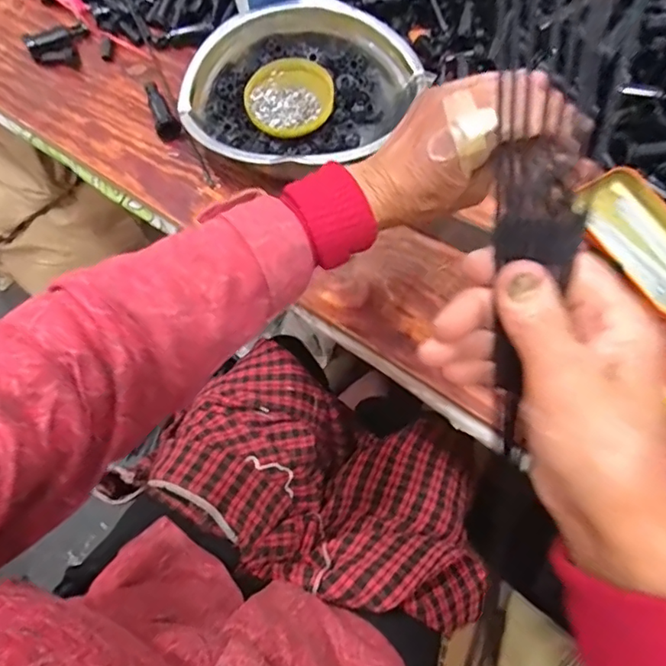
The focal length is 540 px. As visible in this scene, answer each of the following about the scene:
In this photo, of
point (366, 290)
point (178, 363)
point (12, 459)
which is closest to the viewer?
point (12, 459)

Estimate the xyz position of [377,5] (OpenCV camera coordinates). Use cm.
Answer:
(4.8, -35.5, 58.5)

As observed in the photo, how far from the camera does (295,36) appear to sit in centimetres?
54.9

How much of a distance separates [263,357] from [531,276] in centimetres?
50.5

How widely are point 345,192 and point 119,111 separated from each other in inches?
13.64

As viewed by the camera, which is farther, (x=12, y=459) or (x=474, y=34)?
(x=474, y=34)

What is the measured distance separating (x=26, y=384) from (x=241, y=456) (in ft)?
1.208

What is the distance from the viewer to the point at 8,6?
0.608 metres

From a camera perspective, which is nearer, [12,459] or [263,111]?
[12,459]

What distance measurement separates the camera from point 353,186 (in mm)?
343

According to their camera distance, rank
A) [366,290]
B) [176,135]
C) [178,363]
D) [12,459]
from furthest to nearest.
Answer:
[176,135] → [366,290] → [178,363] → [12,459]

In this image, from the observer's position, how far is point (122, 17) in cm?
58.7

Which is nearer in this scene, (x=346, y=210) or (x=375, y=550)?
(x=346, y=210)

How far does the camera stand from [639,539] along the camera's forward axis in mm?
202

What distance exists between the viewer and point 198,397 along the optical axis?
0.658 meters

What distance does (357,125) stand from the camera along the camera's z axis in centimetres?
54.2

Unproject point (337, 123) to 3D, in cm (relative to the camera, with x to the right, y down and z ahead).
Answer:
(0.5, -20.7, 53.2)

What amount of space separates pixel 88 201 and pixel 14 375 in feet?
2.579

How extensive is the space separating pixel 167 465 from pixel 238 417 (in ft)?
0.308

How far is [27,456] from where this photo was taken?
247 millimetres

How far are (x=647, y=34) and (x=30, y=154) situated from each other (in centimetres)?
80.4

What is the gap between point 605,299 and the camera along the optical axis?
222mm

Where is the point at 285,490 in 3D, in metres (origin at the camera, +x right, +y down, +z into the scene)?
(-0.055, 0.181, 0.614)
